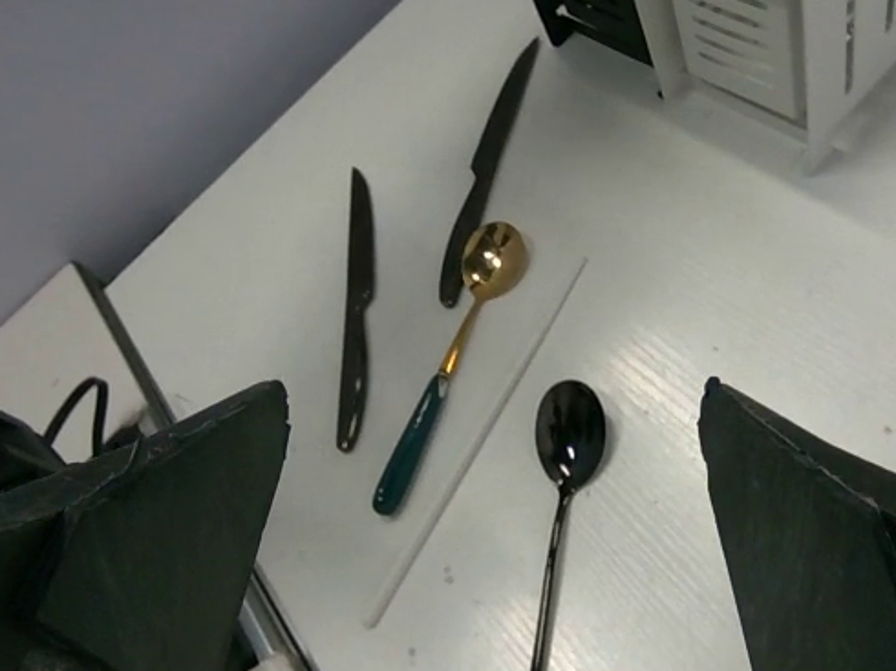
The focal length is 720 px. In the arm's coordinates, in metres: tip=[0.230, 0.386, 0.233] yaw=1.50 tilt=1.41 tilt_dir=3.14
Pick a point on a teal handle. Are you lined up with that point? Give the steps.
Teal handle: at (405, 461)
Spot straight below the gripper: (688, 575)
Error right in the picture ≈ -0.146 m
Error up in the picture ≈ 0.067 m
Picture right, in the arm's axes = (cos(yaw), sin(yaw)) = (cos(1.50), sin(1.50)) = (0.071, 0.997)
Picture up, in the arm's axes = (-sin(yaw), cos(yaw)) = (-0.997, 0.071)
Move = error right · picture right + error up · picture up = -0.146 · (0.071, 0.997) + 0.067 · (-0.997, 0.071) = (-0.077, -0.141) m
New position = tip + move = (0.230, 0.386) + (-0.077, -0.141) = (0.153, 0.245) m
Distance to move = √((-0.077)² + (-0.141)²) = 0.161 m
Lined up (within 0.02 m)? 0.161 ≥ 0.02, so no
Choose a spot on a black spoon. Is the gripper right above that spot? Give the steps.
Black spoon: at (571, 421)
Spot straight below the gripper: (688, 575)
Error right in the picture ≈ -0.045 m
Error up in the picture ≈ 0.073 m
Picture right, in the arm's axes = (cos(yaw), sin(yaw)) = (cos(1.50), sin(1.50)) = (0.071, 0.997)
Picture up, in the arm's axes = (-sin(yaw), cos(yaw)) = (-0.997, 0.071)
Move = error right · picture right + error up · picture up = -0.045 · (0.071, 0.997) + 0.073 · (-0.997, 0.071) = (-0.076, -0.040) m
New position = tip + move = (0.230, 0.386) + (-0.076, -0.040) = (0.154, 0.346) m
Distance to move = √((-0.076)² + (-0.040)²) = 0.086 m
Lined up (within 0.02 m)? 0.086 ≥ 0.02, so no
